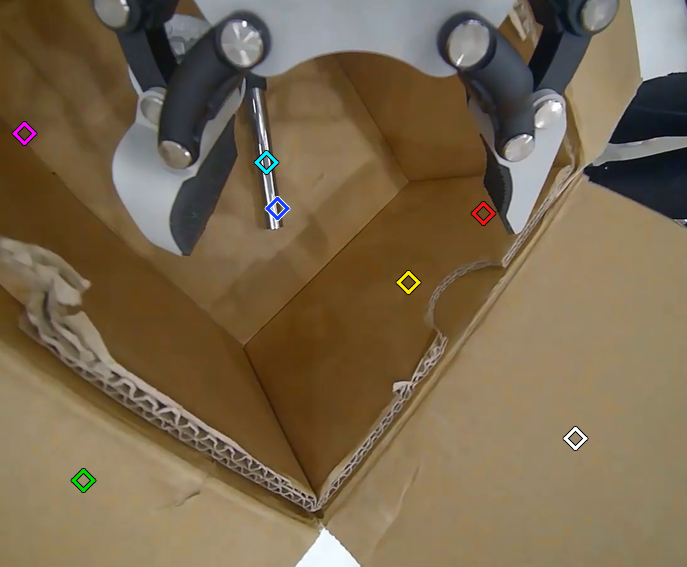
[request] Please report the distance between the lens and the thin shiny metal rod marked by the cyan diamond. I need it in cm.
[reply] 22.2
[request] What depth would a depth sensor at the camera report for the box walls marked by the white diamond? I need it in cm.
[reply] 13.0
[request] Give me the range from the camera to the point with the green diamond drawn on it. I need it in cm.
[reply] 8.0
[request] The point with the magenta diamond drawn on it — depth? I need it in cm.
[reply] 16.1
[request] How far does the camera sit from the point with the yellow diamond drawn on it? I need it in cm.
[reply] 20.2
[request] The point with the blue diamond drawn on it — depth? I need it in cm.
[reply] 23.2
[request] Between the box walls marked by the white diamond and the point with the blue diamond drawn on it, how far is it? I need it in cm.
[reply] 22.0
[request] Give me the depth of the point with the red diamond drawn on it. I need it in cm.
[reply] 20.2
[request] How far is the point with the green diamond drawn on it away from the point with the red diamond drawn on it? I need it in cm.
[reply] 23.0
